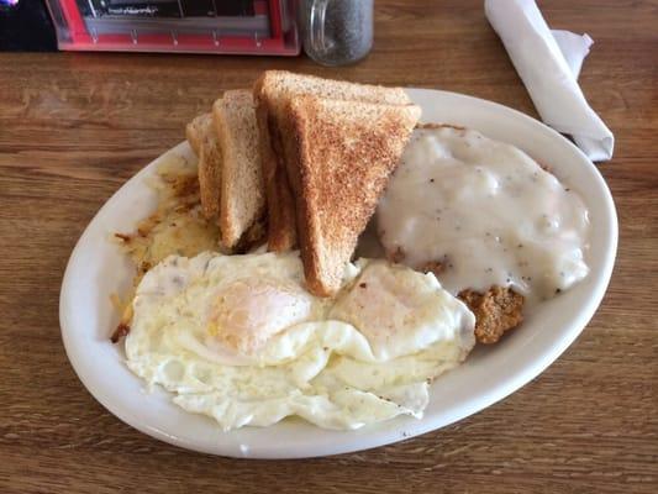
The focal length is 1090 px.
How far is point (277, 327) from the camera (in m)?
0.540
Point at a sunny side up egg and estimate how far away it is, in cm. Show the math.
Location: (294, 339)
Edges: (131, 331), (472, 346)
Apparent size = √((472 − 131)² + (346 − 331)²) = 341 px
Real size ≈ 17.0 cm
Distance from the camera = focal length × real size / apparent size = 1090 × 17.0 / 341 = 54.3 cm
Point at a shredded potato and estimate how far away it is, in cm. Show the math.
Location: (166, 231)
Edges: (112, 340), (195, 164)
Apparent size = √((195 − 112)² + (340 − 164)²) = 195 px
Real size ≈ 11.0 cm
Distance from the camera = focal length × real size / apparent size = 1090 × 11.0 / 195 = 61.5 cm
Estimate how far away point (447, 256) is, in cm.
57.6
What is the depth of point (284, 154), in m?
0.614
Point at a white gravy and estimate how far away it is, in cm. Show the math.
Location: (483, 216)
Edges: (391, 179), (587, 266)
Apparent size = √((587 − 391)² + (266 − 179)²) = 214 px
Real size ≈ 11.5 cm
Distance from the camera = focal length × real size / apparent size = 1090 × 11.5 / 214 = 58.6 cm
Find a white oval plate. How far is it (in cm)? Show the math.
Location: (296, 435)
Edges: (74, 361), (612, 252)
Apparent size = √((612 − 74)² + (361 − 252)²) = 549 px
Real size ≈ 27.7 cm
Distance from the camera = focal length × real size / apparent size = 1090 × 27.7 / 549 = 55.0 cm
